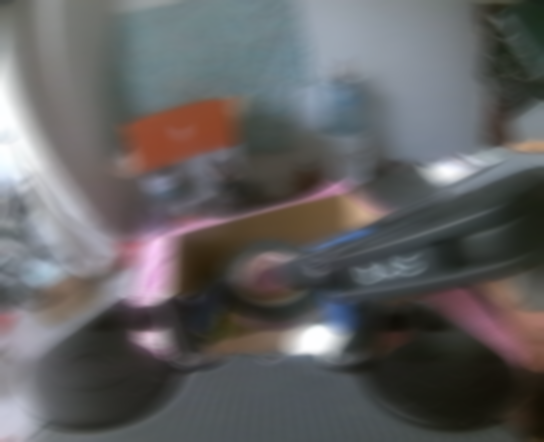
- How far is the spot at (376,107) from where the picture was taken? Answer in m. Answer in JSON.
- {"answer_m": 1.59}
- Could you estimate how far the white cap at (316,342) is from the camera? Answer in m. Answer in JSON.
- {"answer_m": 0.19}
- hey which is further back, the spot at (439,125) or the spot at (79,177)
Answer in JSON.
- {"answer": "spot at (439,125)"}
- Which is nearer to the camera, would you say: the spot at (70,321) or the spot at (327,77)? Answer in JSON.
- {"answer": "spot at (70,321)"}
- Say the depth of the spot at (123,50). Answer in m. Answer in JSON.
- {"answer_m": 1.04}
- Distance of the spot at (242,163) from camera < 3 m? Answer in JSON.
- {"answer": true}
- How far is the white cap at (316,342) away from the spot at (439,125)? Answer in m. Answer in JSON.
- {"answer_m": 2.29}
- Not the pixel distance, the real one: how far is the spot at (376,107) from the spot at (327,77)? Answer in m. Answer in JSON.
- {"answer_m": 0.46}
